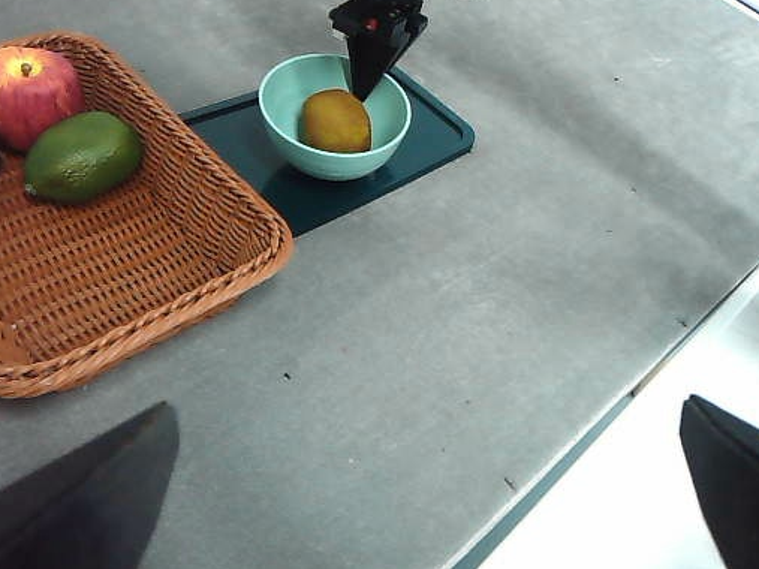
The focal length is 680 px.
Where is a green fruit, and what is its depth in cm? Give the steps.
Position in the image: (89, 151)
Edge pixels: (60, 122), (98, 194)
Size in the image = √((98 − 60)² + (194 − 122)²) = 81 px
True size ≈ 5.4 cm
Distance = focal length × true size / size in the image = 680 × 5.4 / 81 = 45.3 cm
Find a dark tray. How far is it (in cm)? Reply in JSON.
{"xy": [439, 137], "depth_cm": 64.8}
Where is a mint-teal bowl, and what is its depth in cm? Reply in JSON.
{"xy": [298, 77], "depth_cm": 57.2}
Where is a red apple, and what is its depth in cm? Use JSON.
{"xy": [26, 87], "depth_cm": 46.5}
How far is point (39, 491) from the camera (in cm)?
9.0
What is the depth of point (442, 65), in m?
0.740
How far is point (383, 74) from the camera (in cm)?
56.8
